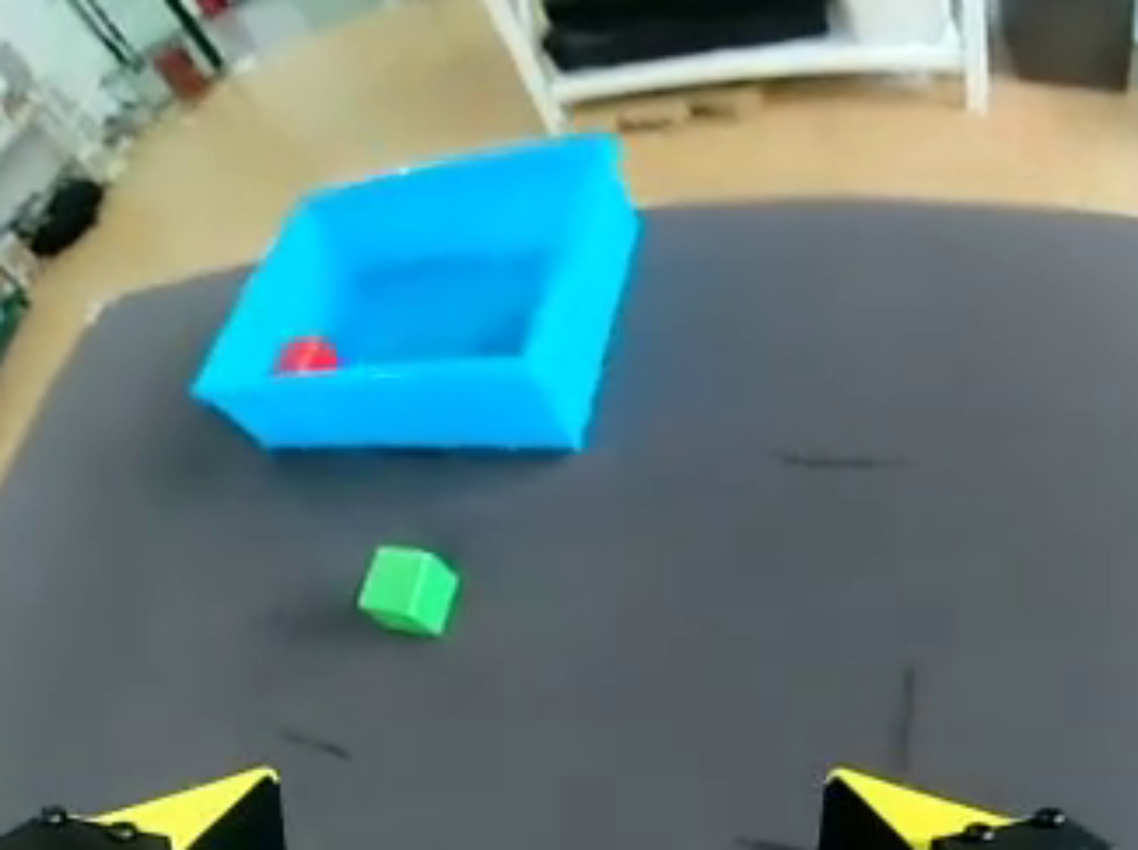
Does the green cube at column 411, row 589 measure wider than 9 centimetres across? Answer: no
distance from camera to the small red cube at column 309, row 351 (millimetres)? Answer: 424 millimetres
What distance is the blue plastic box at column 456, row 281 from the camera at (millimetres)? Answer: 455 millimetres
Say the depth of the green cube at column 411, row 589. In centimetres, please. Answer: 32.2 centimetres
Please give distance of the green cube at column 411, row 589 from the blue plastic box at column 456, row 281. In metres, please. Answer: 0.228 metres
